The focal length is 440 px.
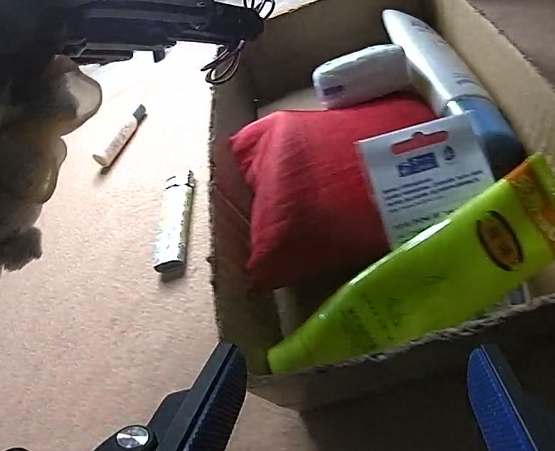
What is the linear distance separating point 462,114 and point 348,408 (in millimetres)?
153

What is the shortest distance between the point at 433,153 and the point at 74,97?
158 millimetres

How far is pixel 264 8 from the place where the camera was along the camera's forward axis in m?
0.467

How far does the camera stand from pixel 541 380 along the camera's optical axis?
0.163 metres

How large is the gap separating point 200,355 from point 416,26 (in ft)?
0.822

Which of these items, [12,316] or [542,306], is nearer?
[542,306]

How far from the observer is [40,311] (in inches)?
13.40

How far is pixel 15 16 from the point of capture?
0.341 ft

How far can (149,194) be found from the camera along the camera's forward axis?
351mm

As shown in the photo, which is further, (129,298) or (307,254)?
(129,298)

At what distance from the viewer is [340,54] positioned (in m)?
0.322

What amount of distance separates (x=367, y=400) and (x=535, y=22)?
12.42 inches

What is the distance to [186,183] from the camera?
12.81 inches

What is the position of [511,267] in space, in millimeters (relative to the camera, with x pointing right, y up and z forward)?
(98, -17, 166)

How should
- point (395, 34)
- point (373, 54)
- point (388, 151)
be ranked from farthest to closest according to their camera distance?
point (395, 34), point (373, 54), point (388, 151)

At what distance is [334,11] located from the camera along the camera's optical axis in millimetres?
298

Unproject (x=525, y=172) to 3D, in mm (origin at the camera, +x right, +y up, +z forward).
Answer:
(108, 24, 171)

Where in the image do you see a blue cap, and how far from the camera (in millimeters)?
(492,134), 202 millimeters
